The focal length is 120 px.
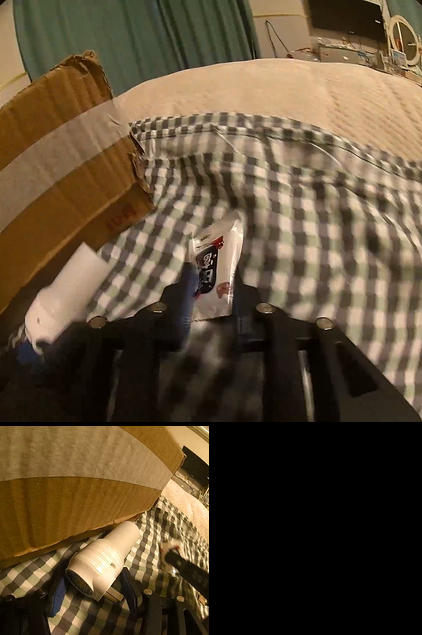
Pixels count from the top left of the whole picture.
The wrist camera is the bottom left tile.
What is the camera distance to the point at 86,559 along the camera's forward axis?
8.7cm

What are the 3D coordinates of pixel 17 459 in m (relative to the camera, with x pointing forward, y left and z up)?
(0.025, 0.028, 0.025)

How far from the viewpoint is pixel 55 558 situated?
103 millimetres

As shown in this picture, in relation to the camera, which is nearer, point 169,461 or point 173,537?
point 169,461

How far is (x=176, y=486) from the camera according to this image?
383 mm

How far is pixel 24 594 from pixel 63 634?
0.05 metres

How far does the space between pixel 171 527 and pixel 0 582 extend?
0.917 ft

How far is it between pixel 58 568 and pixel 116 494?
8.1cm

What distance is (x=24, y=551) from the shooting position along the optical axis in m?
0.06

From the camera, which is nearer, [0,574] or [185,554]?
[0,574]

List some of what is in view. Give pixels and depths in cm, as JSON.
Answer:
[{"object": "cardboard box", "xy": [42, 476], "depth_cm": 3.8}, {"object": "checked cloth", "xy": [165, 527], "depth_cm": 21.7}, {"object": "white plug adapter", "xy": [99, 562], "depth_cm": 8.8}]

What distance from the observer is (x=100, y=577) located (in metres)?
0.08

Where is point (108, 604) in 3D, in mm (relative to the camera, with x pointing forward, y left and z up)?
(88, -5, -65)

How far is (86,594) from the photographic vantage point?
3.39 inches

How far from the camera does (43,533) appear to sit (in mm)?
63

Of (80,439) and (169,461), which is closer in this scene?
(80,439)

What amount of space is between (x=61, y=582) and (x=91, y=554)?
0.03 m

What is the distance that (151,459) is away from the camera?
73 mm
